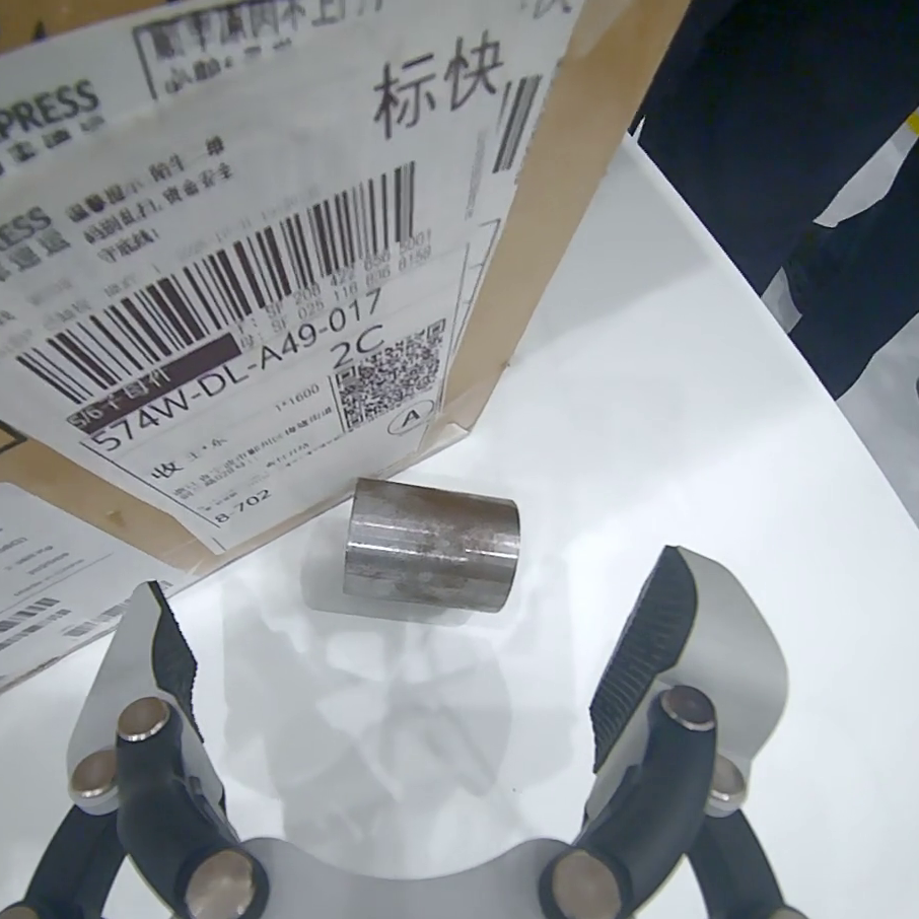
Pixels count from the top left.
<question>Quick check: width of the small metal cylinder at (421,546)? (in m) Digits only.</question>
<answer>0.034</answer>
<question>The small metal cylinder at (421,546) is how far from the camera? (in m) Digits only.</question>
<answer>0.138</answer>
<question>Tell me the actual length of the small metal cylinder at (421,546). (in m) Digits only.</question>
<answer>0.049</answer>
